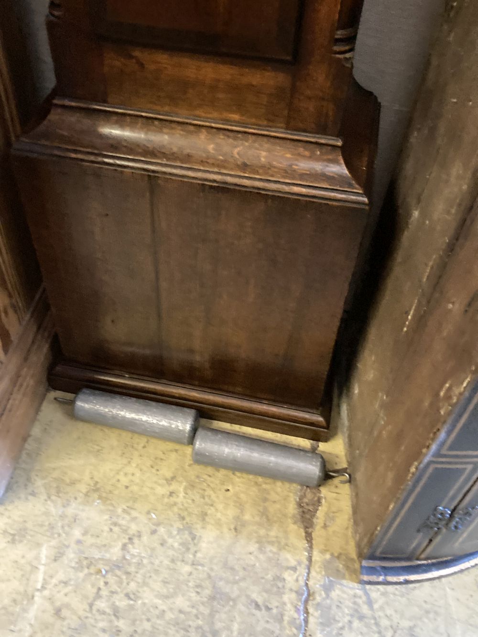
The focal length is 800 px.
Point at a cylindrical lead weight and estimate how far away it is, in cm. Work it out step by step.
Position in the image: (257, 457)
Opposite edges: (194, 443), (324, 472)
Apparent size = √((324 − 194)² + (472 − 443)²) = 133 px
Actual size ≈ 18.0 cm
Distance = focal length × actual size / apparent size = 800 × 18.0 / 133 = 108.3 cm
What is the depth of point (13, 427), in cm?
108.0
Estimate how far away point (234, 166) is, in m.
0.878
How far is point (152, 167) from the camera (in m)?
0.884
